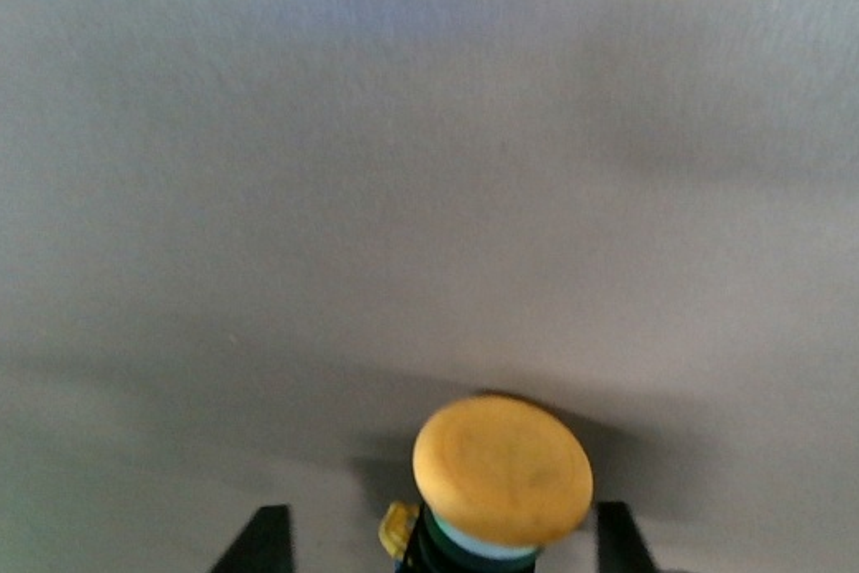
Prompt: Gripper needs to go left or right to reach the small orange-capped black push-button near [486, 534]? Reply in plain English.
Response: I'd say right.

